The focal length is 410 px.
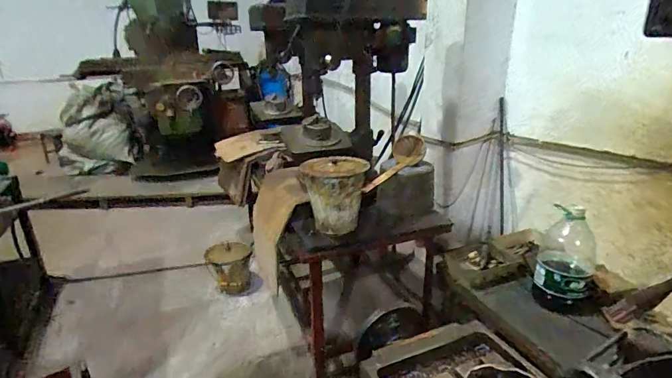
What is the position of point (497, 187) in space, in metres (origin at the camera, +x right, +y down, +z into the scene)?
(0.844, -0.009, 2.122)

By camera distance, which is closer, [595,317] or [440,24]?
[595,317]

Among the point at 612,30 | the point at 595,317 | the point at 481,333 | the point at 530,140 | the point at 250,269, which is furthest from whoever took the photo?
the point at 250,269

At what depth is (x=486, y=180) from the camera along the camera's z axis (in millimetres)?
2159

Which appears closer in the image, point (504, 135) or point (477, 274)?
point (477, 274)

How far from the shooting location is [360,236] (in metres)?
1.728

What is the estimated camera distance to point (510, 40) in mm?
1882

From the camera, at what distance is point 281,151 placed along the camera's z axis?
216.3 cm

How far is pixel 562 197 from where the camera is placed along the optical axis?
1.820 metres

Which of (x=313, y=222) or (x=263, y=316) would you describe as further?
(x=263, y=316)

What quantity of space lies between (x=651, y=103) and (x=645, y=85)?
7.1cm

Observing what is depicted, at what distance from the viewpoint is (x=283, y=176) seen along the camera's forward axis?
80.13 inches

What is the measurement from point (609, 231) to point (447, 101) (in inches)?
37.64

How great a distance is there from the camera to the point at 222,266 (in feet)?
7.012

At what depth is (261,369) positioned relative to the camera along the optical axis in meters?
1.857

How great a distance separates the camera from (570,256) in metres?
1.429

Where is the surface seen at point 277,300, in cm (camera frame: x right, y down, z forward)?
(-31.5, 59.9, 217.8)

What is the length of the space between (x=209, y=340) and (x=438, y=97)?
6.229ft

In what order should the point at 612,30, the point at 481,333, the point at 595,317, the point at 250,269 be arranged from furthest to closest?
the point at 250,269 > the point at 612,30 > the point at 595,317 > the point at 481,333

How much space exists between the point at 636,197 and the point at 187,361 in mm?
2166

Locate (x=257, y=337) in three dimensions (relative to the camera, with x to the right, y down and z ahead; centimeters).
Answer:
(-39.5, 75.1, 205.8)

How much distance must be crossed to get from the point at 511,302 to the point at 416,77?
1.485 m

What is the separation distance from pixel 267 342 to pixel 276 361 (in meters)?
0.157
